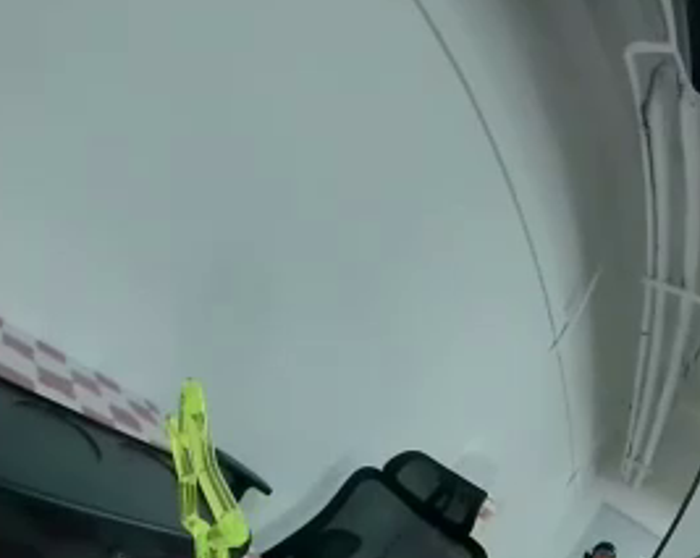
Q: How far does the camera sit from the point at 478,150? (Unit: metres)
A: Its depth is about 1.478 m.
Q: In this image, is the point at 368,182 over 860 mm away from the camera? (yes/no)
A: Yes
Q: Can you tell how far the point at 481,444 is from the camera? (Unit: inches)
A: That's 76.9 in.
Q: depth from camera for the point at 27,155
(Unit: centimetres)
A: Roughly 58.3 cm from the viewpoint.
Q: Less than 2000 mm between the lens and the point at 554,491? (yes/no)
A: No
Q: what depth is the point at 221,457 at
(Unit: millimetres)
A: I'd estimate 900 mm.
